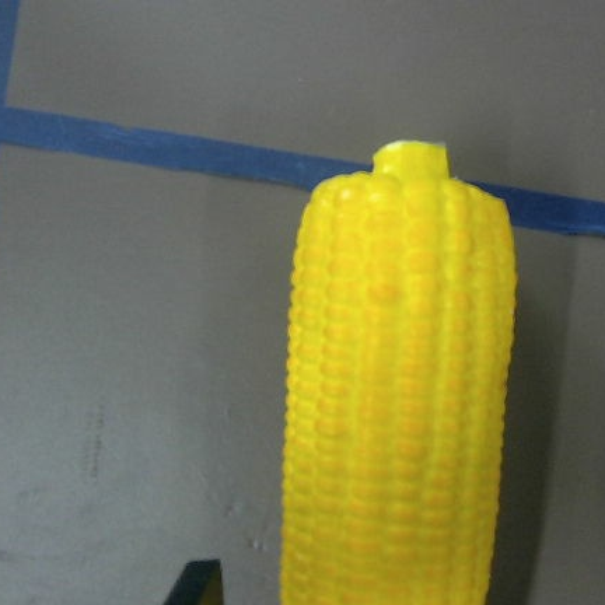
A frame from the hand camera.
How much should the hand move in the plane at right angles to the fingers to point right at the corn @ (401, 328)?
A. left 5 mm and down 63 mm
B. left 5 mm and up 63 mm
B.
